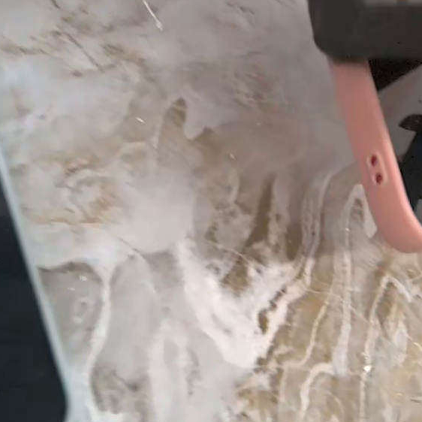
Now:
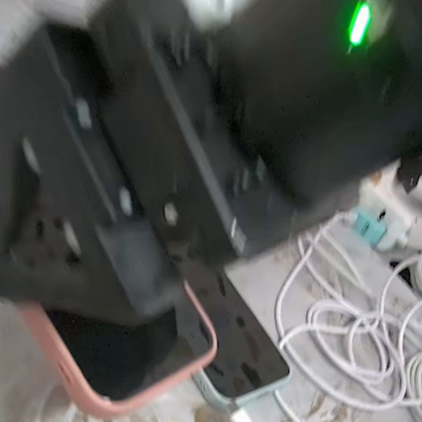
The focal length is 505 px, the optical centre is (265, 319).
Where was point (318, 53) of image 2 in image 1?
out of view
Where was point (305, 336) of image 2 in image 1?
out of view
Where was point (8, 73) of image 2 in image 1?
moved
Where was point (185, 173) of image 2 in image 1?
moved
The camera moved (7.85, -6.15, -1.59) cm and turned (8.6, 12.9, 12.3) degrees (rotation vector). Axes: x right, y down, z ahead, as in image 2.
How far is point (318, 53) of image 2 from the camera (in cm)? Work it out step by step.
Same point in image 1: out of view, so can't triangulate
Depth by eye ≈ 11.3 cm
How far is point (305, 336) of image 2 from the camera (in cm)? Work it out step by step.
Same point in image 1: out of view, so can't triangulate
Depth by eye ≈ 41.1 cm
